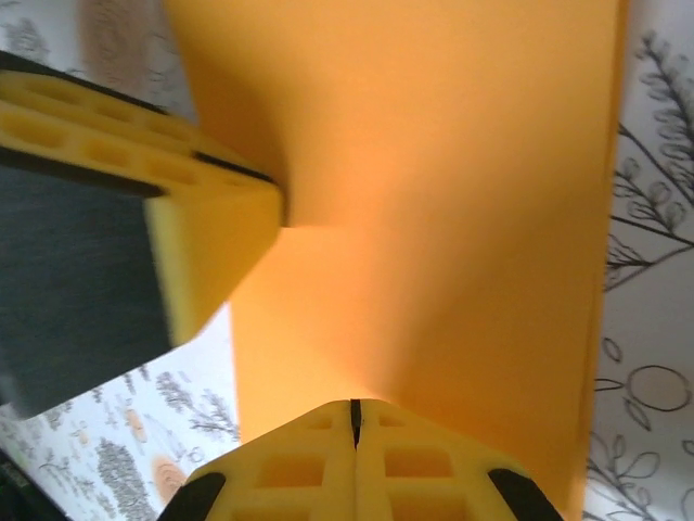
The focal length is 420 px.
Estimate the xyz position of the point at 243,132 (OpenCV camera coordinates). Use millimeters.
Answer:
(-29, -34, 114)

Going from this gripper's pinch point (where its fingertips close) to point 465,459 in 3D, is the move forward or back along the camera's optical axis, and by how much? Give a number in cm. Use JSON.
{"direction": "back", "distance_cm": 2.8}

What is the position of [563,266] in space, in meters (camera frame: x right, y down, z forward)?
(0.039, 0.001, 0.078)

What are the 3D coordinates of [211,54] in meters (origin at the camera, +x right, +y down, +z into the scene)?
(-0.037, -0.055, 0.113)

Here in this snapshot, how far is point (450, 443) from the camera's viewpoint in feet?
0.230

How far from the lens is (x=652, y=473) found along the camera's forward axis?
0.079m

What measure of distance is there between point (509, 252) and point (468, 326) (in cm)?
1.9

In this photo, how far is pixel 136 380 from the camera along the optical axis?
0.190 meters

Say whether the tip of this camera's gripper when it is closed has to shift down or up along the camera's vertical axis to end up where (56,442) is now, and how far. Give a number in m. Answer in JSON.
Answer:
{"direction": "down", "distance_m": 0.088}

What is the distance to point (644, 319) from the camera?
0.239ft

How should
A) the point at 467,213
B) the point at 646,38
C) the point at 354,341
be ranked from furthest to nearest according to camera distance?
the point at 354,341 → the point at 467,213 → the point at 646,38

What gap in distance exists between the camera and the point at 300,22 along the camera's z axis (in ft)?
0.312

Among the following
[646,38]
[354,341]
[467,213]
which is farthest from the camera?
[354,341]

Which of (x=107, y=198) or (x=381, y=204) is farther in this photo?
(x=381, y=204)

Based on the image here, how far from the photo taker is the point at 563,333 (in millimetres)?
81

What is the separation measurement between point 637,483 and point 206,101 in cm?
13.5

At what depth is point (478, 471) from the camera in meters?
0.062

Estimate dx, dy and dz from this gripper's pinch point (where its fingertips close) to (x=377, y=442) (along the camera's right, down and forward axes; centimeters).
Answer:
(0.3, -0.5, -2.2)

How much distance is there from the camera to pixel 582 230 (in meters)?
0.074

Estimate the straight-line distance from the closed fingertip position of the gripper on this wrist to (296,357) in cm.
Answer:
3.6

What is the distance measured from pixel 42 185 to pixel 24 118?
21 mm

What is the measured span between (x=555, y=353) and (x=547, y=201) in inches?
1.18

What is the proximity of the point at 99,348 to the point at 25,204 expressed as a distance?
3.2 cm

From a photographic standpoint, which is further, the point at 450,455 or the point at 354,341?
the point at 354,341

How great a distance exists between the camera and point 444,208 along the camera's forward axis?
0.288 ft

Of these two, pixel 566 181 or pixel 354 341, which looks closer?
pixel 566 181
